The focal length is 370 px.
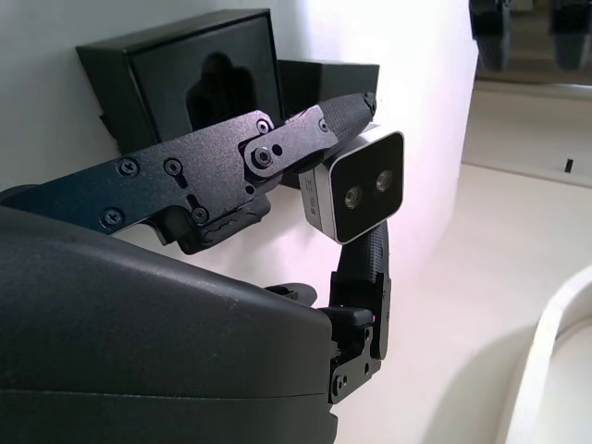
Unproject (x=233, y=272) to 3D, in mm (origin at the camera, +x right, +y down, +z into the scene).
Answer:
(-57, 40, 296)

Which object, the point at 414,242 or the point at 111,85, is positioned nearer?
the point at 111,85

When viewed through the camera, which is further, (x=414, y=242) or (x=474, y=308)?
(x=474, y=308)

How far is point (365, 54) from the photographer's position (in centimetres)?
36.4

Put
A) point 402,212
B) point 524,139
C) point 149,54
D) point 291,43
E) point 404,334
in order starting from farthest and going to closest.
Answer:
point 524,139 > point 404,334 > point 402,212 > point 291,43 > point 149,54

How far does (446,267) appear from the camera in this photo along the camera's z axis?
1.080m

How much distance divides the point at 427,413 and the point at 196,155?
892mm

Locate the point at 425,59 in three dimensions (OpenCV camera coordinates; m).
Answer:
(0.170, -0.227, 0.500)

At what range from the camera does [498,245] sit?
1.162m

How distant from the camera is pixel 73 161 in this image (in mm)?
171

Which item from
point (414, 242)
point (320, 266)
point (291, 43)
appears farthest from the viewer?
point (414, 242)

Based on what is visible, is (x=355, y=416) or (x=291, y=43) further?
(x=355, y=416)

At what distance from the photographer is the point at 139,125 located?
16.0cm

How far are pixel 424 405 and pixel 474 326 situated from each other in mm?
263

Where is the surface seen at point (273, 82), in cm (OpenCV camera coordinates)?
(-1.7, -8.1, 21.0)

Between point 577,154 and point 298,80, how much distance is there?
6.337 feet

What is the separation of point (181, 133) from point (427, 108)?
49.3 centimetres

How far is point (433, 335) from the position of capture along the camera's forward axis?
0.926m

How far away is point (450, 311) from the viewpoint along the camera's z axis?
975 millimetres

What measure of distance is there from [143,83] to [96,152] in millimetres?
53

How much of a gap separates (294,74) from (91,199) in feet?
0.700

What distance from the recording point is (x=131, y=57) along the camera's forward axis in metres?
0.141

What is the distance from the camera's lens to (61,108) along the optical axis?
161 millimetres
